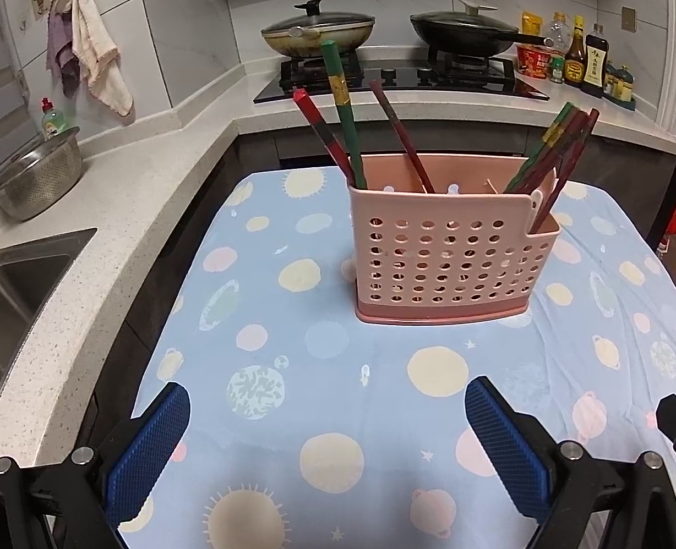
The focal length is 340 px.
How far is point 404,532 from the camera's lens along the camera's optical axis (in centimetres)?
18.6

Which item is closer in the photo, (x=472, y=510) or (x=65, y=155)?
(x=472, y=510)

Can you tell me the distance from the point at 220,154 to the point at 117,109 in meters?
0.329

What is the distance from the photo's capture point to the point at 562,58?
0.801m

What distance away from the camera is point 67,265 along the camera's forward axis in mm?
345

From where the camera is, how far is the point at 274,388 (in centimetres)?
27.8

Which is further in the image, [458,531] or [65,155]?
[65,155]

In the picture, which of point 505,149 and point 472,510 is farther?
point 505,149

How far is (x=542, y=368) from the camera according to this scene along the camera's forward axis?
26.5 centimetres

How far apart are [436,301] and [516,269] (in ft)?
0.261

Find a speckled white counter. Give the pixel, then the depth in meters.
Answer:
[115,234], 0.380 meters

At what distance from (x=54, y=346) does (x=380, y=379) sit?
32.7 cm

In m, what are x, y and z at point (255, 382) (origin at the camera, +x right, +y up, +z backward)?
(-0.072, -0.095, -0.282)

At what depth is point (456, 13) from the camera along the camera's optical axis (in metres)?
0.704

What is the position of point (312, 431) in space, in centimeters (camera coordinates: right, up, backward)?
(-2.0, -12.5, -24.9)

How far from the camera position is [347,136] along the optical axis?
19.4cm

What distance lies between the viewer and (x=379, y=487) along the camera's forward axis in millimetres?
213

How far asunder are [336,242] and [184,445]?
278 mm

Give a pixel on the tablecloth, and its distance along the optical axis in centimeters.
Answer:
(269,311), 33.8 centimeters
